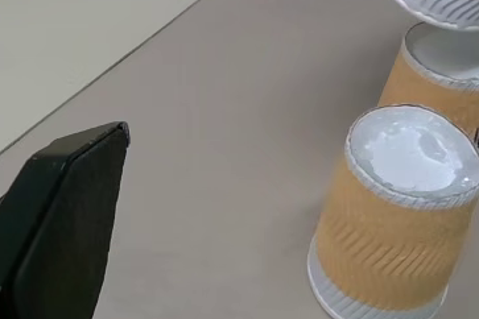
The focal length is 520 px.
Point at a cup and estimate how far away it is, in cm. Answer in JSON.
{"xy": [408, 179], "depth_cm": 18.7}
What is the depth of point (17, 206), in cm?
6.9
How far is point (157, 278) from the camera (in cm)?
24.6
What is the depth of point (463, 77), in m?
0.233
